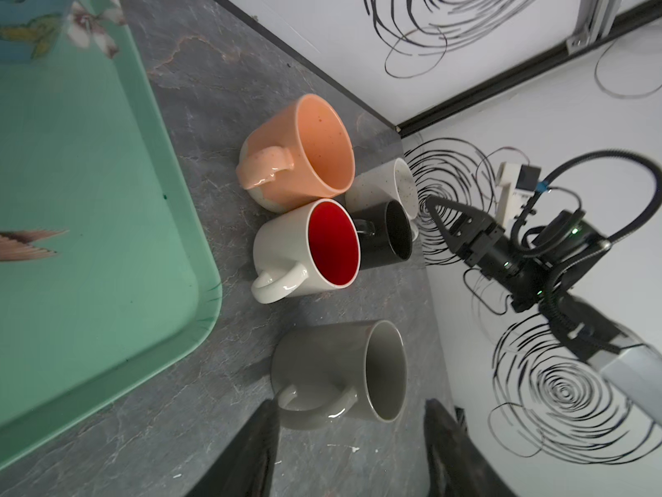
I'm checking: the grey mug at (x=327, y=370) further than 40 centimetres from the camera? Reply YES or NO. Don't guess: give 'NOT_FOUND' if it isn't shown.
NO.
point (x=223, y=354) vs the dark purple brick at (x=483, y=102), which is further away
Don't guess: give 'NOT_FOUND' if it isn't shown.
NOT_FOUND
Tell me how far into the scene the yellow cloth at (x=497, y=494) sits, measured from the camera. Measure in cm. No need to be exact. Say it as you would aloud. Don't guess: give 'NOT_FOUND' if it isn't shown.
NOT_FOUND
